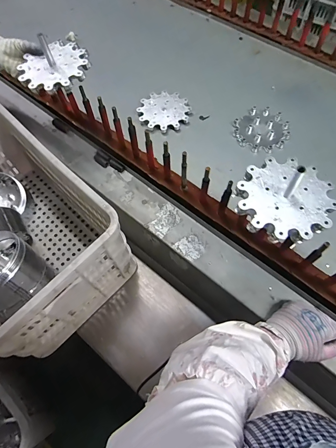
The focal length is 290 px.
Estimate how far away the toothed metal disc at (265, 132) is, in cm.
78.2
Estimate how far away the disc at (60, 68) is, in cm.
61.0
